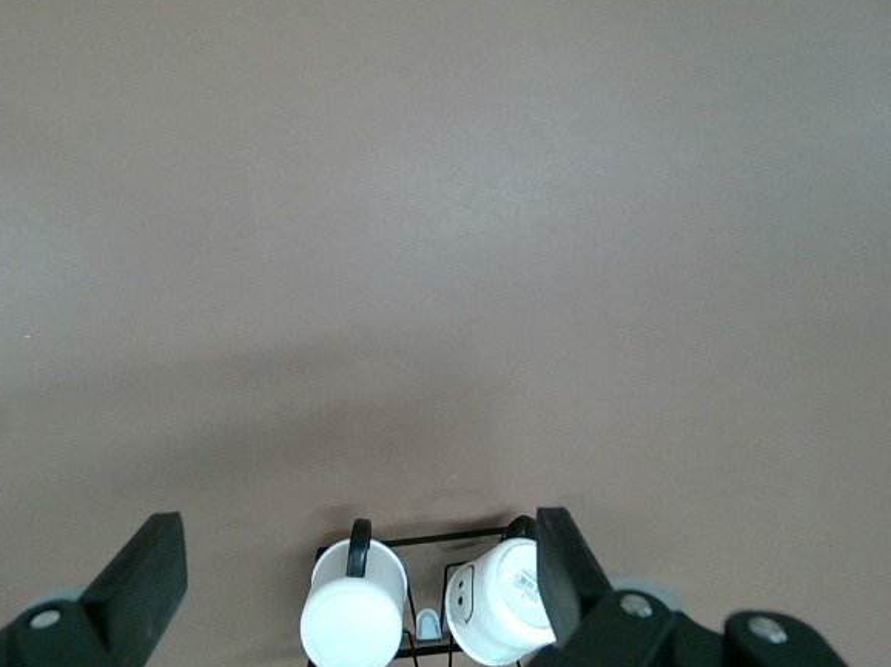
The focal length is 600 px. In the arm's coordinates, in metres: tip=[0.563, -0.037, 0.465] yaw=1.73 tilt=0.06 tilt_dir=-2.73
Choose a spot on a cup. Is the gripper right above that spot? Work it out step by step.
Cup: at (355, 604)
Where the gripper would land: (393, 332)
Error right in the picture ≈ -0.036 m
Error up in the picture ≈ -0.232 m
Picture right, in the arm's axes = (cos(yaw), sin(yaw)) = (cos(1.73), sin(1.73)) = (-0.159, 0.987)
Picture up, in the arm's axes = (-sin(yaw), cos(yaw)) = (-0.987, -0.159)
Move = error right × picture right + error up × picture up = -0.036 × (-0.159, 0.987) + (-0.232) × (-0.987, -0.159) = (0.235, 0.001) m
Goal = tip + move = (0.563, -0.037) + (0.235, 0.001) = (0.798, -0.036) m
Length of the move = √(0.235² + 0.001²) = 0.235 m
Lined up (within 0.02 m)? 0.235 ≥ 0.02, so no
